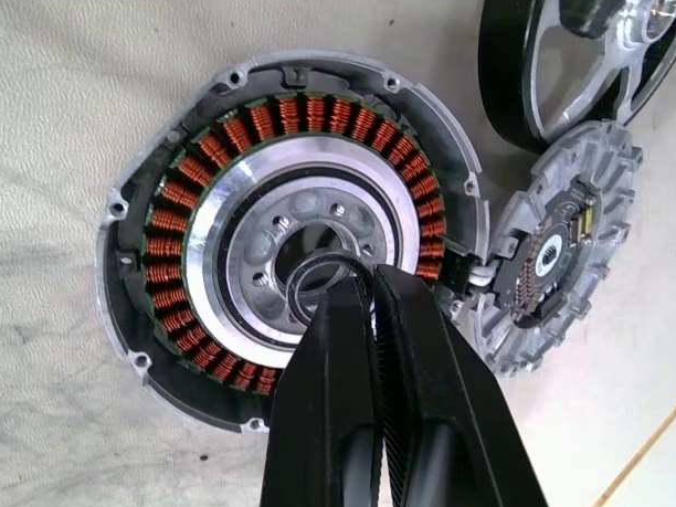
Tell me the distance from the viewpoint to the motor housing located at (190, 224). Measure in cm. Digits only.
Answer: 10.0
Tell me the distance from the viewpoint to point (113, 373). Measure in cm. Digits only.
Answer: 12.3
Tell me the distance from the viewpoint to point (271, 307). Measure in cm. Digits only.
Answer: 11.4
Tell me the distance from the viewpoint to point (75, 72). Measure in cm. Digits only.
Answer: 9.7
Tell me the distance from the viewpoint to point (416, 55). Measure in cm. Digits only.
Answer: 12.7
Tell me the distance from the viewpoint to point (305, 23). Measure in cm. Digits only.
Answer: 11.3
